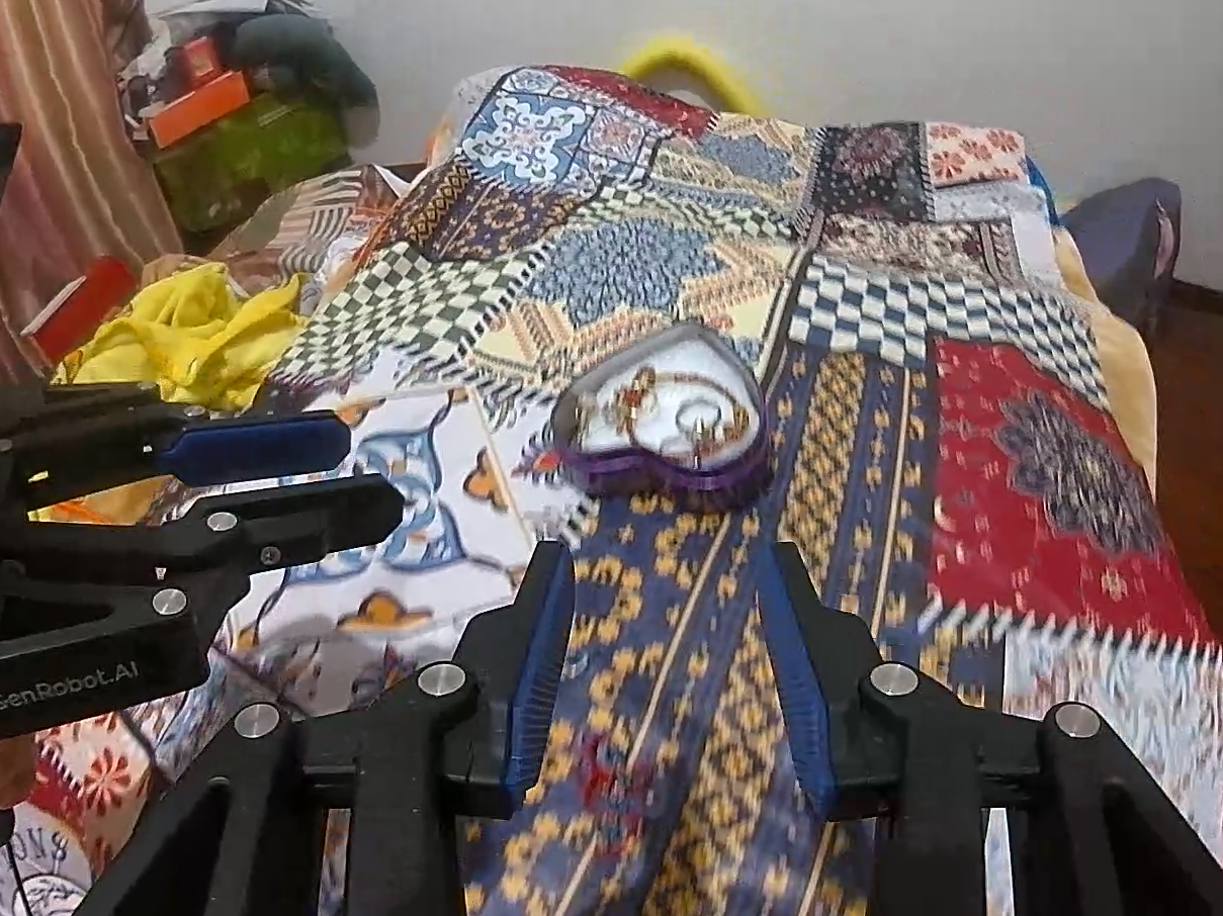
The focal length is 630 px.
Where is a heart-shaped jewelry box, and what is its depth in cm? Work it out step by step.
Location: (664, 417)
Endpoints: (552, 415), (765, 415)
Span in the image = 765 − 552 = 213 px
Real span ≈ 10.1 cm
Depth = focal length × real span / span in the image = 630 × 10.1 / 213 = 29.9 cm
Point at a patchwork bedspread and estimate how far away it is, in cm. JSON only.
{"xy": [961, 494], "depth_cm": 25.5}
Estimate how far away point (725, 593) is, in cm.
23.9
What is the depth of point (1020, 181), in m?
0.59
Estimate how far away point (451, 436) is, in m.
0.32
